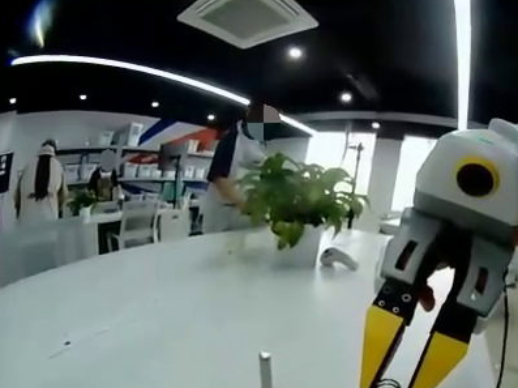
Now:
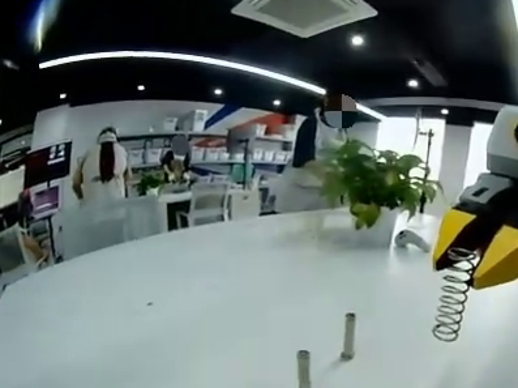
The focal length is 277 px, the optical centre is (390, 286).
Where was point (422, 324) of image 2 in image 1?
[348, 351]
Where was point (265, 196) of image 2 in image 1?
[195, 216]
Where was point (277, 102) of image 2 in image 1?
[211, 117]
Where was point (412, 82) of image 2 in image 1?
[346, 96]
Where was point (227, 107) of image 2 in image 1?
[163, 121]
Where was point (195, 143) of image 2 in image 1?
[128, 158]
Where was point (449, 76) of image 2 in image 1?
[383, 90]
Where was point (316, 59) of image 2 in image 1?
[252, 71]
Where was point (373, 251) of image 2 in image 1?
[298, 272]
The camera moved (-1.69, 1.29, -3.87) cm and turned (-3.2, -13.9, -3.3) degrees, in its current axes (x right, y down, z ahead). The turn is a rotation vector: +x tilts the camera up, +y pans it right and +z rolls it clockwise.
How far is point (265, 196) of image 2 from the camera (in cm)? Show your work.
Match in image 1: (195, 216)
Lens distortion: too large to triangulate
Depth ≈ 416.9 cm
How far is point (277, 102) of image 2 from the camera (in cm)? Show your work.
Match in image 1: (211, 117)
Lens distortion: too large to triangulate
Depth ≈ 424.8 cm
